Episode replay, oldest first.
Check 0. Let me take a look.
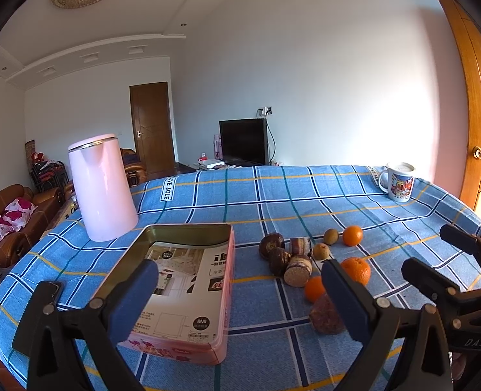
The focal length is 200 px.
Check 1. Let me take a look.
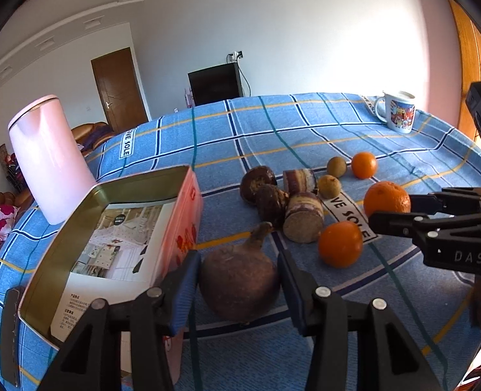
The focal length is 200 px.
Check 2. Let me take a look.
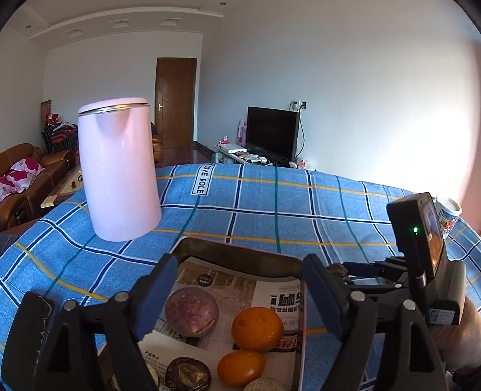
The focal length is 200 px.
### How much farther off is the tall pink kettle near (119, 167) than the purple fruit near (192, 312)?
about 0.096 metres

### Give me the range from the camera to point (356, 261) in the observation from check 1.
about 0.130 metres

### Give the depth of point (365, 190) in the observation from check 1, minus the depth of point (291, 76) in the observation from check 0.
-1.218 metres

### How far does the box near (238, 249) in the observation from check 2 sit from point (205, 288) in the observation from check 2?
about 0.062 metres

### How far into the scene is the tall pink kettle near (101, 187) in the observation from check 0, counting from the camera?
about 0.320 metres

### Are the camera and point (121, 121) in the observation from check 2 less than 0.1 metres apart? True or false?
false

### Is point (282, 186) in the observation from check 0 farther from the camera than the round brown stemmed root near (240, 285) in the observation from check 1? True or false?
true

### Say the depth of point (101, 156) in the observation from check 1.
about 0.372 metres

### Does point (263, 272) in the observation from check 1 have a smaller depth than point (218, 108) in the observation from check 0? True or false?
true

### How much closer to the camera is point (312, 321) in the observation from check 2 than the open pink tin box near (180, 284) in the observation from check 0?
0.063 metres

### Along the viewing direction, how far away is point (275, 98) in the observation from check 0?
about 1.640 metres

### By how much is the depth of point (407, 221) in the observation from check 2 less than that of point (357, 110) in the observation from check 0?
0.966 metres

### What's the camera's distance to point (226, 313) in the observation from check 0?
about 0.169 metres

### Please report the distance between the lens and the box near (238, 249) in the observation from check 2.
about 0.221 metres

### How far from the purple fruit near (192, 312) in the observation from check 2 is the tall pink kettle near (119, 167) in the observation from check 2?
about 0.211 metres

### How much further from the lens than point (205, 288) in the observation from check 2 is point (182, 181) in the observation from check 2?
about 0.201 metres

